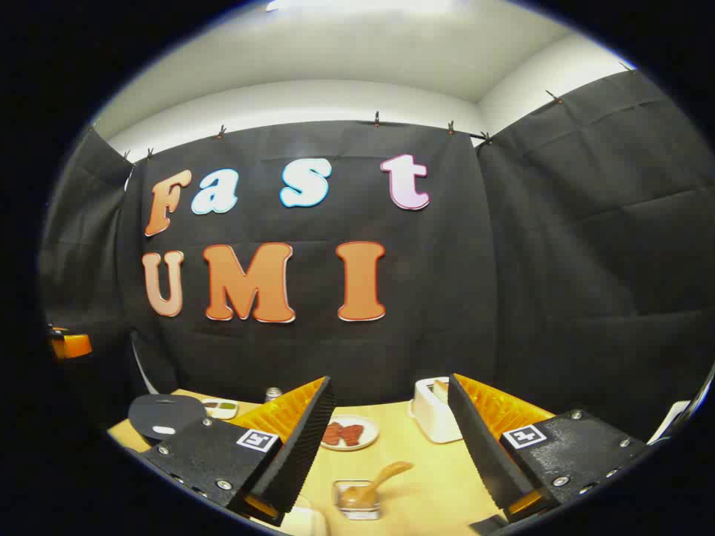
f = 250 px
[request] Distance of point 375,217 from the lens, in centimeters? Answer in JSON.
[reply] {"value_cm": 87}
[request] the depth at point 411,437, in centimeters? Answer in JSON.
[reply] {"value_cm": 49}
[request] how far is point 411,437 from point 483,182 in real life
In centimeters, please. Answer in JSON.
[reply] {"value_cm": 122}
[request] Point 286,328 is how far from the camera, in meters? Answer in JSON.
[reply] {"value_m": 0.80}
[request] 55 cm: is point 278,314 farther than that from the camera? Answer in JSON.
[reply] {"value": true}
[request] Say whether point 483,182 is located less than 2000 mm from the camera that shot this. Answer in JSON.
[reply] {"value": true}
